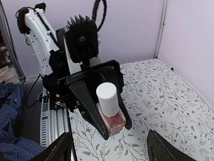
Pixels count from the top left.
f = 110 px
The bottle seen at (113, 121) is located 19 millimetres from the end effector's fingertips.
